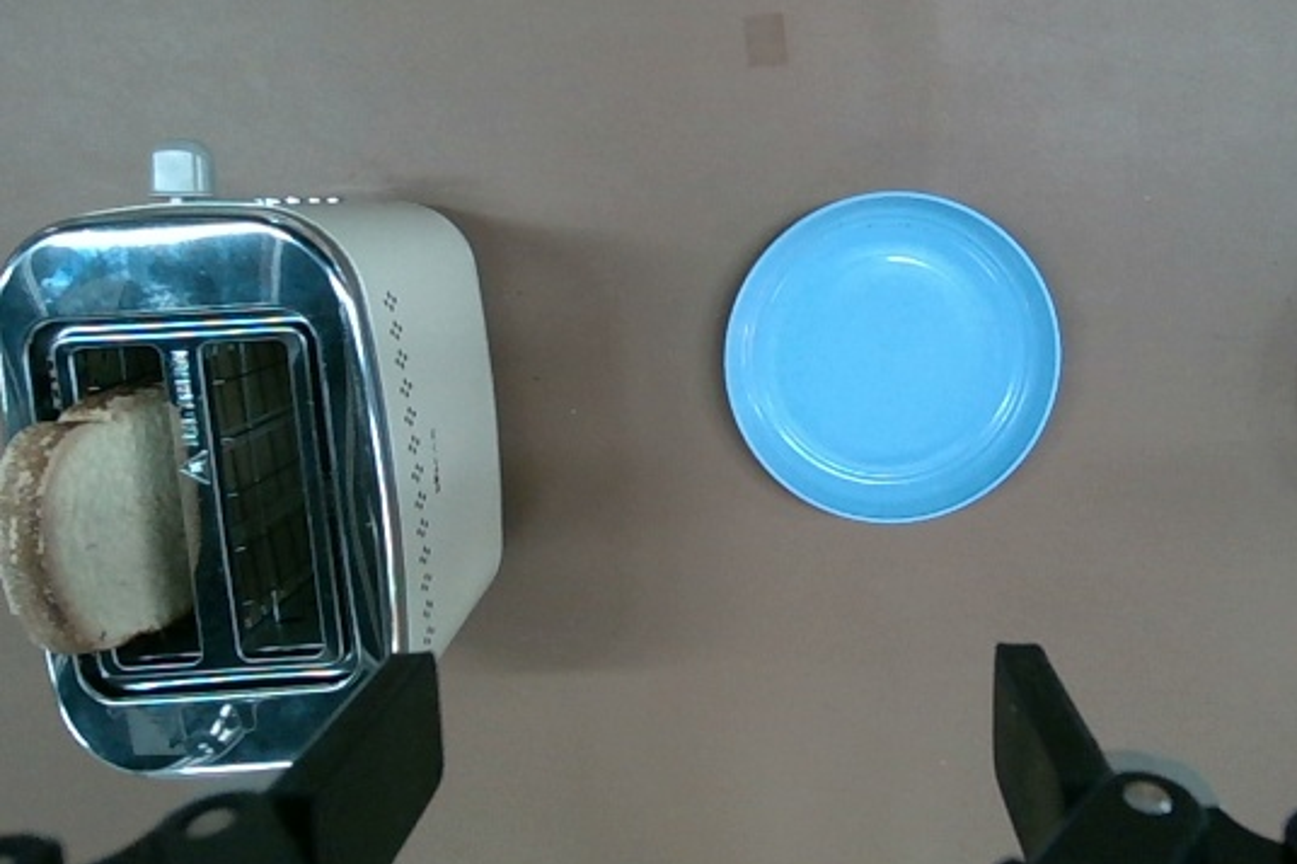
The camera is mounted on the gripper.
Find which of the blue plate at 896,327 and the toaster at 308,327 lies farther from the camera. It's the blue plate.
